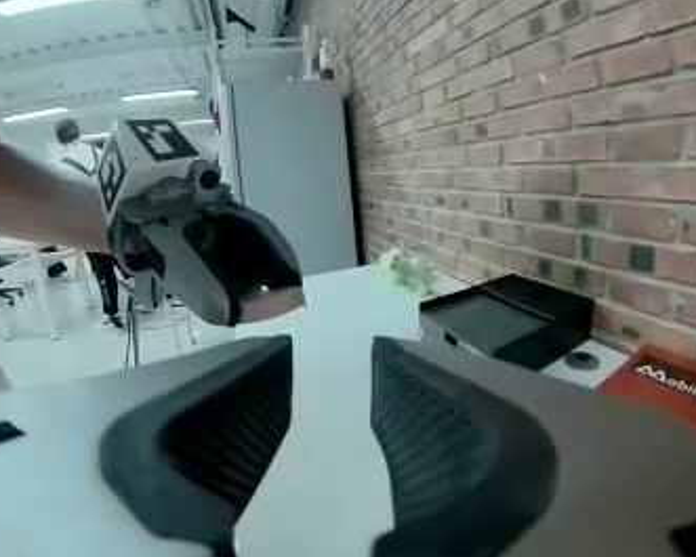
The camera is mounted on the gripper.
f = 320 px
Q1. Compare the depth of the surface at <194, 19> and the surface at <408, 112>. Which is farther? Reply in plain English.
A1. The surface at <194, 19> is further.

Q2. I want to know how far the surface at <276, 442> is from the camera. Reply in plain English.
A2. Roughly 101 millimeters.

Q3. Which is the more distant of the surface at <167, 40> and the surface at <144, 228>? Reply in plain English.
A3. The surface at <167, 40> is further.

